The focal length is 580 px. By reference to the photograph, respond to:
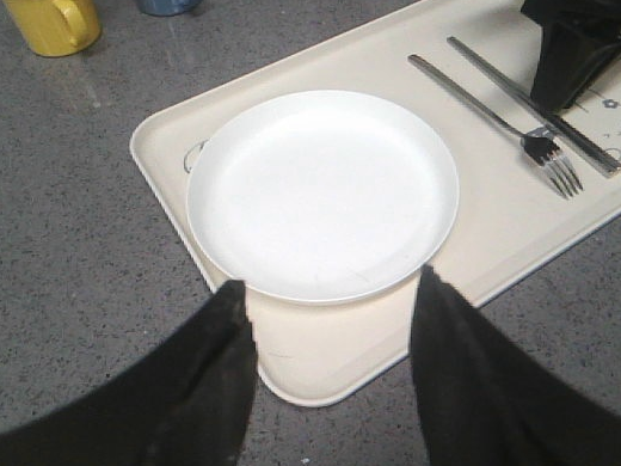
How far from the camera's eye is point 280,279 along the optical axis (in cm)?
36.9

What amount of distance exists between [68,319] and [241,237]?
115 millimetres

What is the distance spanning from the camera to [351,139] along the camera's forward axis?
1.434 feet

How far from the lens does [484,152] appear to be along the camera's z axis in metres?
0.423

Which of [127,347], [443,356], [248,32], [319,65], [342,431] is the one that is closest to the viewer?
[443,356]

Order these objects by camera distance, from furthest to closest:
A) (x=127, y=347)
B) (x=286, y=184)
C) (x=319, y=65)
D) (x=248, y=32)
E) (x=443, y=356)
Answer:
(x=248, y=32)
(x=319, y=65)
(x=286, y=184)
(x=127, y=347)
(x=443, y=356)

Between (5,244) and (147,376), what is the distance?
377 mm

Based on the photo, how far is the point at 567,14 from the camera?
1.213 feet

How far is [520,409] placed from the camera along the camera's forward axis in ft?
0.244

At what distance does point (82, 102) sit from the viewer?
0.493 meters

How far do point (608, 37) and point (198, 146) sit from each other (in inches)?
11.80

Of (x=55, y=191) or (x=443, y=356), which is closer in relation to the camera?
(x=443, y=356)

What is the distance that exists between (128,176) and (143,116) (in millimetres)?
65

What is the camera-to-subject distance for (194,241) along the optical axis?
393 mm

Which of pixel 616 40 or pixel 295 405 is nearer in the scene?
pixel 295 405

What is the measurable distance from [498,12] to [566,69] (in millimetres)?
152

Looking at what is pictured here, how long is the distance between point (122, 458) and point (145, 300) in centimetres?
32.2

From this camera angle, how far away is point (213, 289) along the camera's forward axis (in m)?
0.362

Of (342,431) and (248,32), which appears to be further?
(248,32)

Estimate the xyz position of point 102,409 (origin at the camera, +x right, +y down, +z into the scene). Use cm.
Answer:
(-2.5, 2.1, 7.5)

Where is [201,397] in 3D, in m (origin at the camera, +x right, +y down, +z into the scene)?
(-0.015, 0.022, 0.083)

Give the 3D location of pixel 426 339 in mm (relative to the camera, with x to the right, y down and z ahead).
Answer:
(23, 21, 116)

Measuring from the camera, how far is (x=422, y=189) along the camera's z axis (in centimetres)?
40.1
